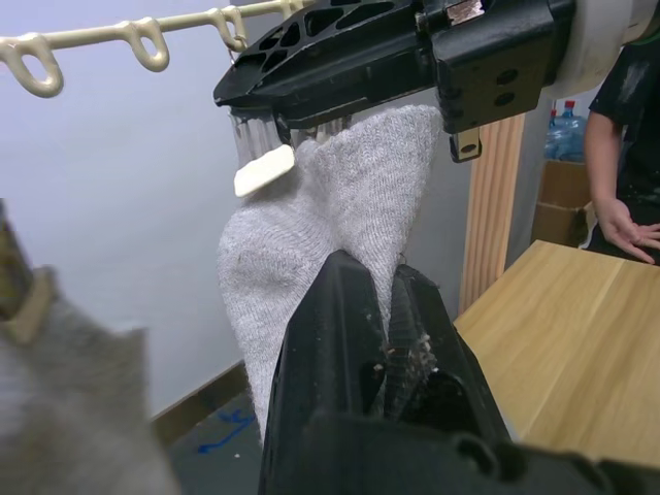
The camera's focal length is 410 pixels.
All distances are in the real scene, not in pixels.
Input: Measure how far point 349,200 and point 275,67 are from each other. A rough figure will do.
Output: 0.06 metres.
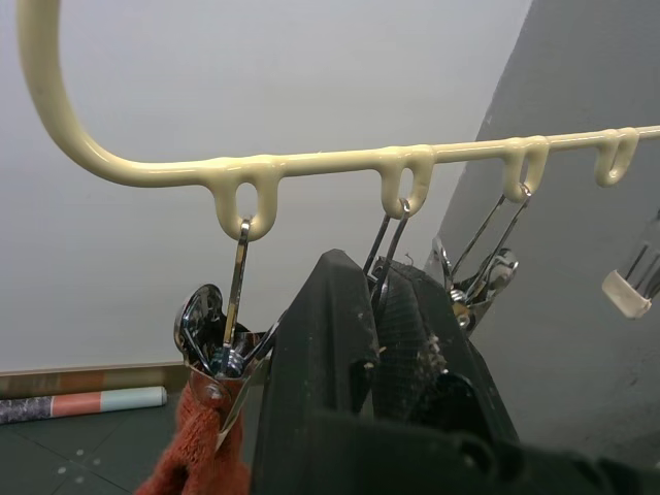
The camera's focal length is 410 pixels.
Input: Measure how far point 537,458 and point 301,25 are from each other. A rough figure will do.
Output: 0.81 metres.
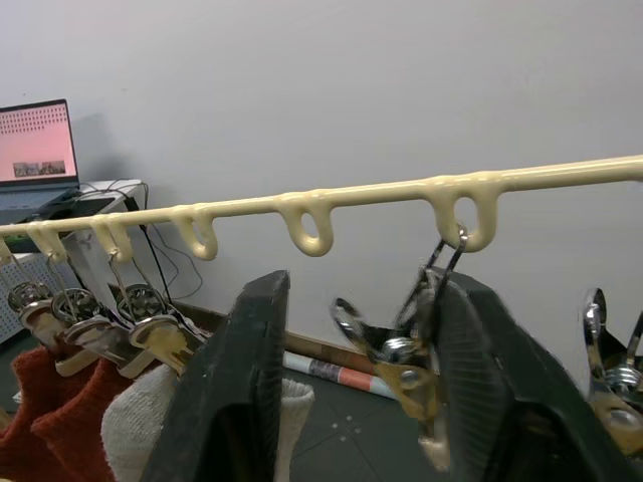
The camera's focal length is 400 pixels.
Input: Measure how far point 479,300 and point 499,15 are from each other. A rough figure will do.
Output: 0.73 metres.
